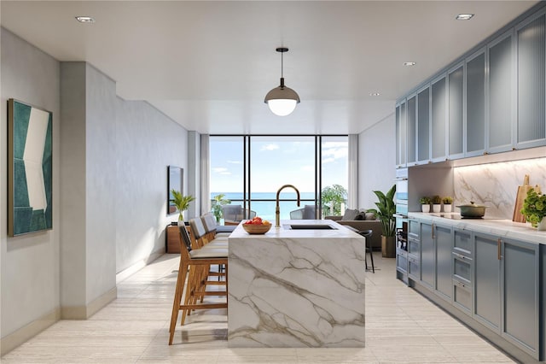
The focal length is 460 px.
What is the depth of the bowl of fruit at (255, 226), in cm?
382.2
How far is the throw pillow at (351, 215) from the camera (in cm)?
1013.3
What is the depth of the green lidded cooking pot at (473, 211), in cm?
464.5
